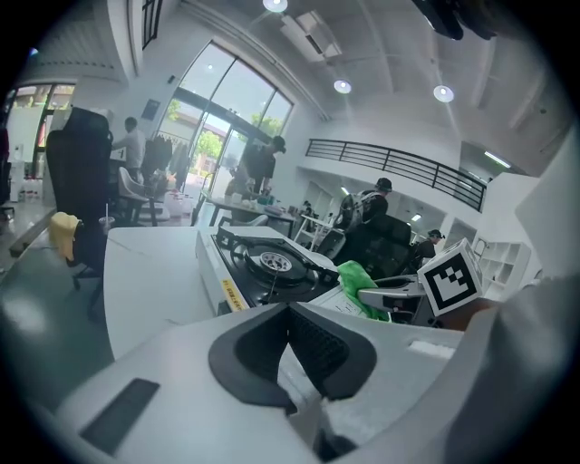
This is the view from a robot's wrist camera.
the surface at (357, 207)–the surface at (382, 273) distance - 67.2 cm
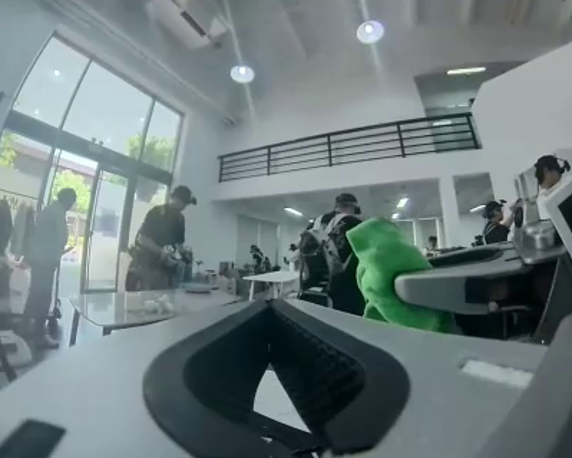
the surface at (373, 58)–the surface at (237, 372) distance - 609.4 cm
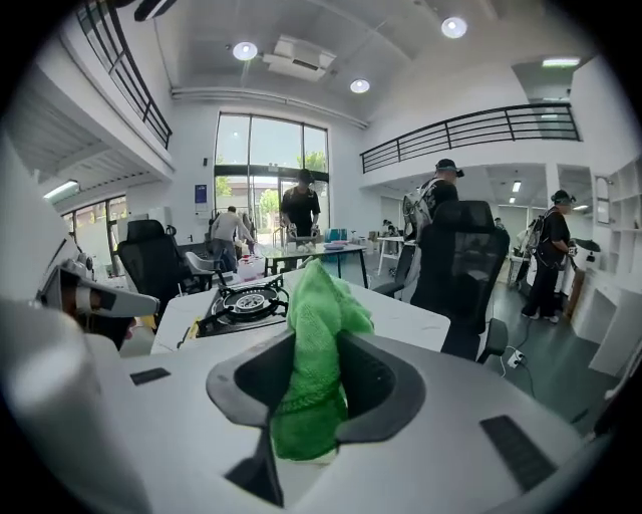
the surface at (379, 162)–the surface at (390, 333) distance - 530.2 cm
